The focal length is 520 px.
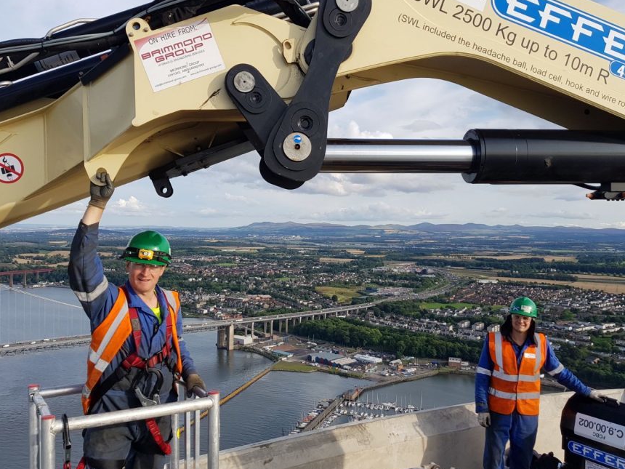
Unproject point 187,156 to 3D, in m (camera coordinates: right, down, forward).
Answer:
(-0.49, -0.31, 2.06)

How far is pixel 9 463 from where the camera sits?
12916 millimetres

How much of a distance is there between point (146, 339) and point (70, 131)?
2.82ft

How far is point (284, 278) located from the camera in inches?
1661

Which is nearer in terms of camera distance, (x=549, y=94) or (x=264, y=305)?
(x=549, y=94)

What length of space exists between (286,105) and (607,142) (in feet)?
4.14

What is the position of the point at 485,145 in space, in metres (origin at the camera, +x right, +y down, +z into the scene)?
(0.65, -0.33, 1.93)

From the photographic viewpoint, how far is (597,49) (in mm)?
1819

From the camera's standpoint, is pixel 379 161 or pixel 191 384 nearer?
pixel 379 161

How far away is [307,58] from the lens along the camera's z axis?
171 centimetres

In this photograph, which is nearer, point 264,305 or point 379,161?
point 379,161

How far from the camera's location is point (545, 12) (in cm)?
180

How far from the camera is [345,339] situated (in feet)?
86.6

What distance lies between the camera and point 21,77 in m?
1.93

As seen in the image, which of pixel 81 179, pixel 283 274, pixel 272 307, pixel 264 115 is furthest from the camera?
pixel 283 274

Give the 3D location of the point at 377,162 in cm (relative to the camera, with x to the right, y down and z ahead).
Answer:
(24, -27, 191)

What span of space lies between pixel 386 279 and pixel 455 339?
22353 millimetres

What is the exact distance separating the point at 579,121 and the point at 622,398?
145 inches

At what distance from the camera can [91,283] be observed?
1.92 m

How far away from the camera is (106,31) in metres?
1.85

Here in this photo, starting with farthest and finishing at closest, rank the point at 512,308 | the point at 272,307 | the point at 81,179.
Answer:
1. the point at 272,307
2. the point at 512,308
3. the point at 81,179

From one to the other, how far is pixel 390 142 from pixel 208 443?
1239 mm

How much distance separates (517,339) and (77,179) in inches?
106
